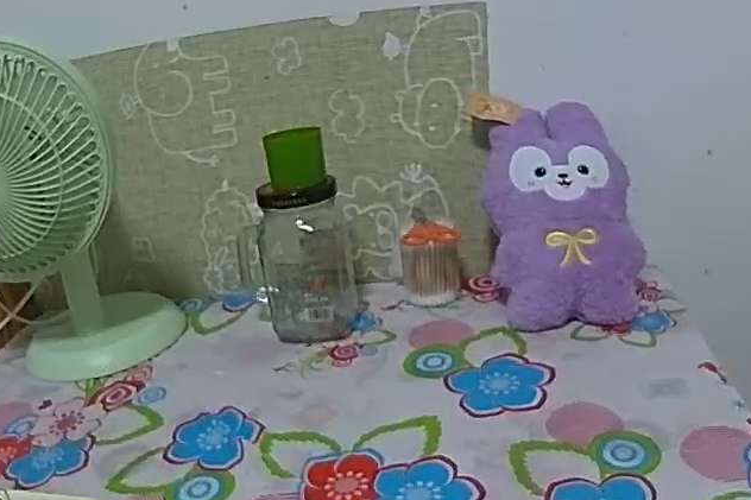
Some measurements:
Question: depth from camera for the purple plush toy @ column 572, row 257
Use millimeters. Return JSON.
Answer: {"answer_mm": 620}

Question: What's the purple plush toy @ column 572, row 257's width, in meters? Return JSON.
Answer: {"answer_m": 0.121}

